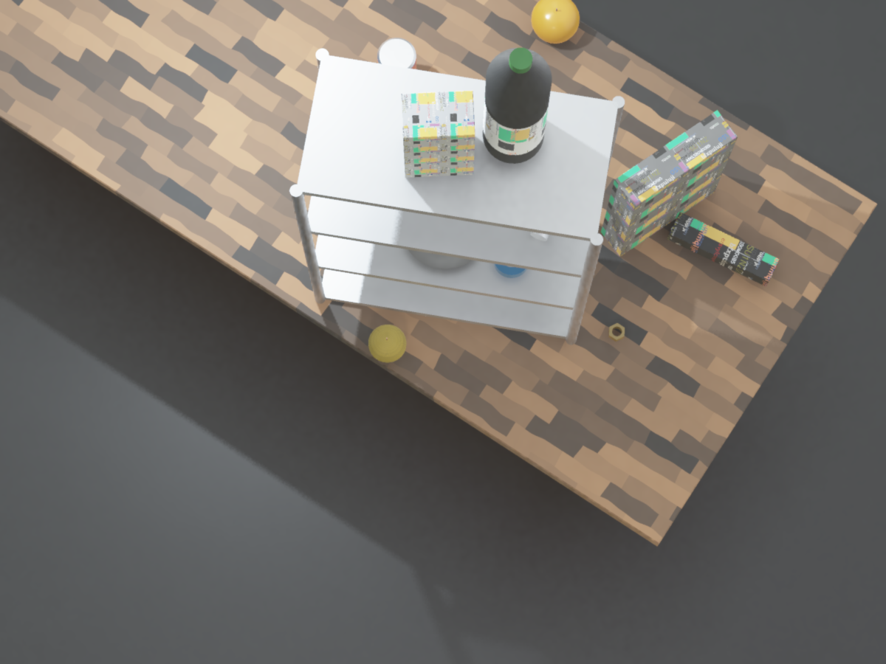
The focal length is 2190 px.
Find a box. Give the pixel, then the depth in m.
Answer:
[667, 183], 3.457 m

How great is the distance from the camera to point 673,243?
12.307ft

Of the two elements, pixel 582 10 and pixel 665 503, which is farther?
pixel 582 10

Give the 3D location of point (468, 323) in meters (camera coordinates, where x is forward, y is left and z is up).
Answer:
(3.719, -0.043, 0.014)

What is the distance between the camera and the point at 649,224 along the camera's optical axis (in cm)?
365.6

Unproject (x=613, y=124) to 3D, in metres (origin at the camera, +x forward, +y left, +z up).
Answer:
(3.133, -0.243, 0.297)

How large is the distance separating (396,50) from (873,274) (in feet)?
4.01

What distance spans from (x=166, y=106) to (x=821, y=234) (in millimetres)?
1152

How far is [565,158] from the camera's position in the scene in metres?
3.12

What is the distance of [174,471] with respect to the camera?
14.120 feet

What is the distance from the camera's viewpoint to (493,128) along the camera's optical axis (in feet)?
9.86

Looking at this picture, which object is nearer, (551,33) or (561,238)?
(561,238)

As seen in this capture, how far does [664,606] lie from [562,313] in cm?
81.1

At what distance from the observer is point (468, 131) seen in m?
2.94

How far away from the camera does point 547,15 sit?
3766mm

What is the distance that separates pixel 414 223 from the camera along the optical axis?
3314 mm

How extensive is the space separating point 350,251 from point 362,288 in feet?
0.68
